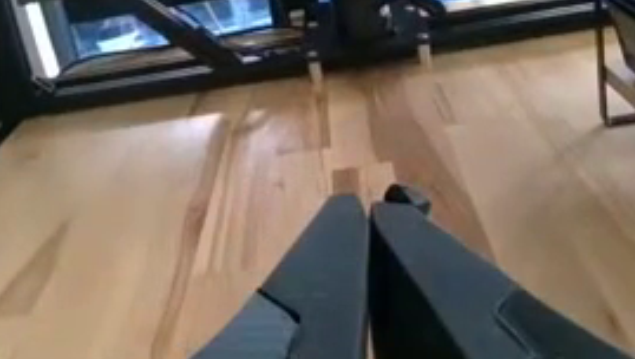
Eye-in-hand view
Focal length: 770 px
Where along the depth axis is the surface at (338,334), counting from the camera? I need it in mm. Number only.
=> 68
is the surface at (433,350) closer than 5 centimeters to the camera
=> No
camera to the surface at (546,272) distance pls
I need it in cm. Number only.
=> 41.5
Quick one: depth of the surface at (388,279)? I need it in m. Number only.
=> 0.087
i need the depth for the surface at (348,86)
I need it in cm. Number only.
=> 70.7
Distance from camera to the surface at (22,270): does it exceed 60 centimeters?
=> No
